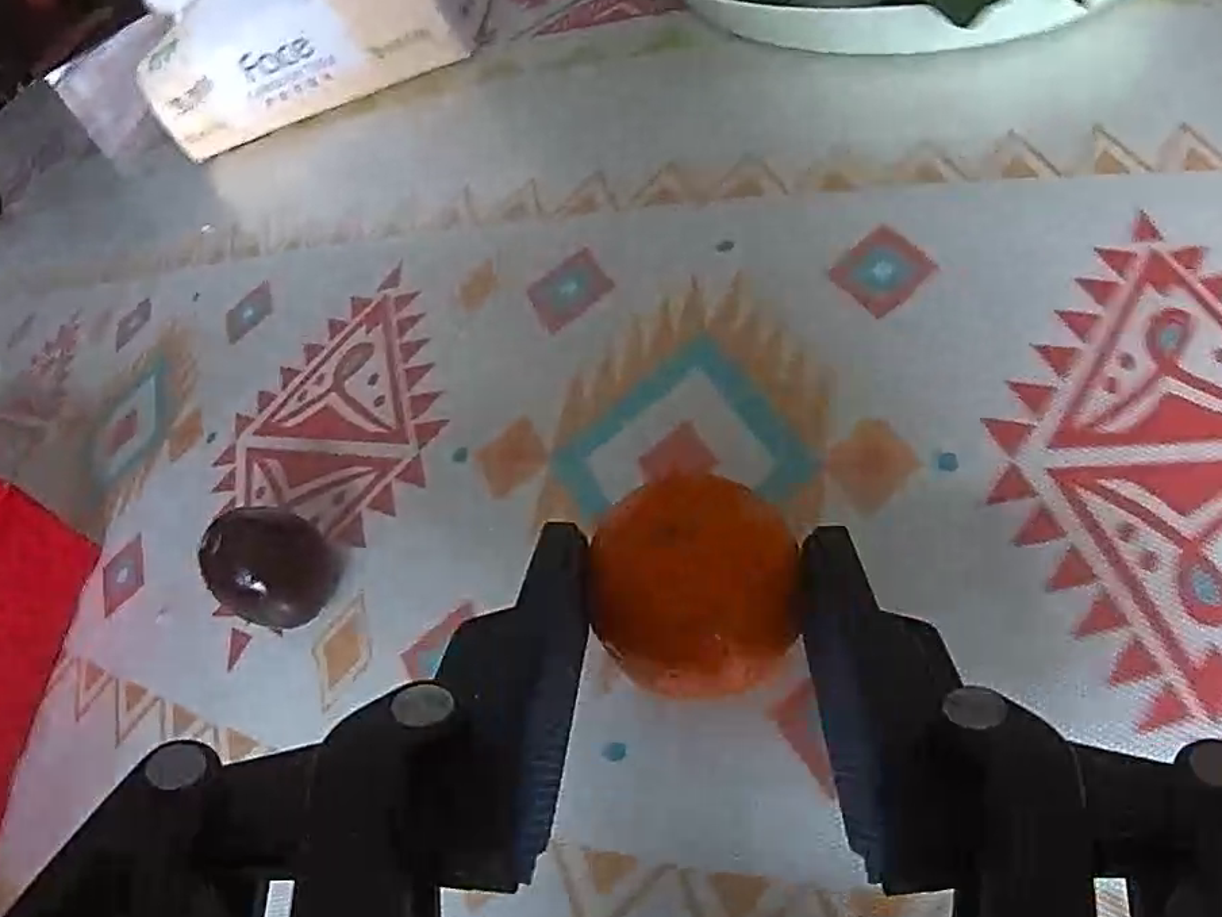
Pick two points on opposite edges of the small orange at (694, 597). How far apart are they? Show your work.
Physical size ≈ 3.2 cm
Edges: (694, 472), (694, 695)
Size in pixels = 695 - 472 = 223 px
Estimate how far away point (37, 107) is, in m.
0.594
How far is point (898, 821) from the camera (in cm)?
6.5
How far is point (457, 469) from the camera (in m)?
0.166
